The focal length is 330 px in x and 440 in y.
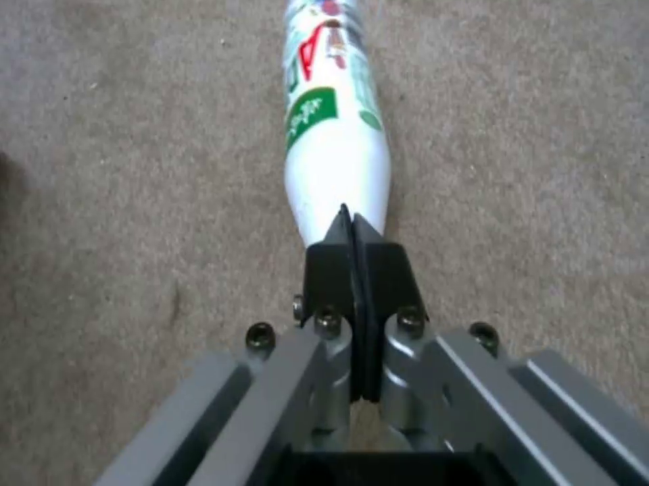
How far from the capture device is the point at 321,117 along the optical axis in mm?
151

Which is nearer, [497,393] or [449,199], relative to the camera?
[497,393]

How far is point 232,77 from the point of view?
0.229 metres

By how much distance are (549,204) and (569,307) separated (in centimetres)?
4.8

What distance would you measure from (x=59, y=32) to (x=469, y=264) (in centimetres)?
31.8

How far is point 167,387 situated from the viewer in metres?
0.143

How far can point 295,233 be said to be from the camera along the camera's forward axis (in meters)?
0.175

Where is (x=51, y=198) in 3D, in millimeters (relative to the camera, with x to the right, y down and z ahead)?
(-155, -19, 184)

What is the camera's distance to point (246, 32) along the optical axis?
250mm

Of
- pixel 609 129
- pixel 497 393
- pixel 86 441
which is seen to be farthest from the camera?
pixel 609 129

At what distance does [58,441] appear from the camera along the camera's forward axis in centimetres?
13.3

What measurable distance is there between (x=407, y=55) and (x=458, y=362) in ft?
0.688

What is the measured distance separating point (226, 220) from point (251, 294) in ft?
0.124

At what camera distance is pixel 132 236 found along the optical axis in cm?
17.4

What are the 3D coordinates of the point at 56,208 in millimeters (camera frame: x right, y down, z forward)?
(-150, -15, 181)

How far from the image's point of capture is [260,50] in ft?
0.790

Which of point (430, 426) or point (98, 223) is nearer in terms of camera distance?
point (430, 426)

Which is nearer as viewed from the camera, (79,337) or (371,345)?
(371,345)

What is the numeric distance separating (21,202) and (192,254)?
105 mm

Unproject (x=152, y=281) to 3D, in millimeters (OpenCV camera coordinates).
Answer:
(-86, 15, 163)

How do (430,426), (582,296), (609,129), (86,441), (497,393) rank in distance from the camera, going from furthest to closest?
(609,129), (582,296), (86,441), (430,426), (497,393)

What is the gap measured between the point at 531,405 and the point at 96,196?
8.43 inches

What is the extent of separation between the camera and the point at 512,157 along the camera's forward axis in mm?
198
